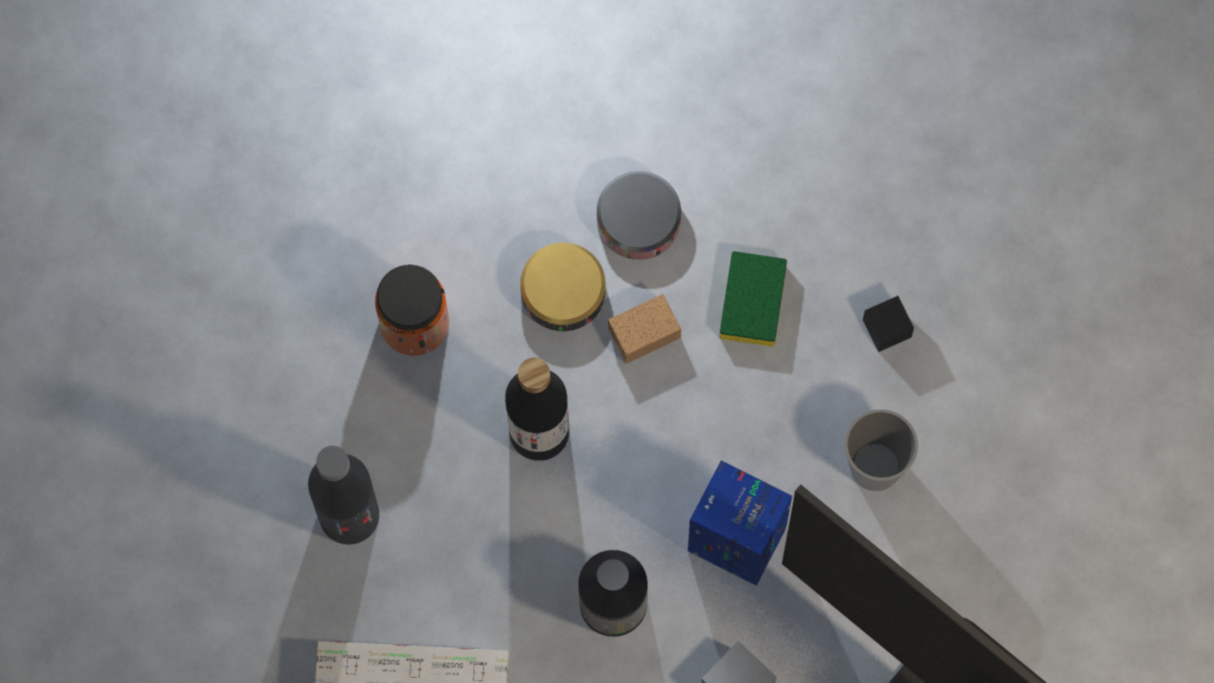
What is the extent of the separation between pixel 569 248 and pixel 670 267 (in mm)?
108

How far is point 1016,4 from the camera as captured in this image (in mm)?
4036

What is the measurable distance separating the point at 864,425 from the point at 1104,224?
0.343m

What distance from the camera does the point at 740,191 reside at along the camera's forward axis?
13.076 feet

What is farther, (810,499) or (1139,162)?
(1139,162)

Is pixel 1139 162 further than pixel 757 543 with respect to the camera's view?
Yes

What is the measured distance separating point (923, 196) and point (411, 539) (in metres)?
0.622

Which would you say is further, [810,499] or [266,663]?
[266,663]

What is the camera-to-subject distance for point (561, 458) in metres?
3.915

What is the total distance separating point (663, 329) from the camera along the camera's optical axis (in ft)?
12.838

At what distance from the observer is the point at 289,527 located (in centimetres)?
389.8

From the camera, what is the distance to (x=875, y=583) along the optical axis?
3.579m

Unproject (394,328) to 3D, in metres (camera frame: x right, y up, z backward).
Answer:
(-0.207, 0.012, -3.860)

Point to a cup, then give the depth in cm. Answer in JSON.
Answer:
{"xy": [880, 448], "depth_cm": 391.1}

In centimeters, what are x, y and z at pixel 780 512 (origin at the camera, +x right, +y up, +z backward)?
(16.5, -16.3, -375.1)

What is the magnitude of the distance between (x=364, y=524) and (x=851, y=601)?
48.6cm

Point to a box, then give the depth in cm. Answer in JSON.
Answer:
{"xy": [739, 523], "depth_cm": 374.8}

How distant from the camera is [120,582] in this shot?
3.885 metres

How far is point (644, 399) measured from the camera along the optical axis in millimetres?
3930
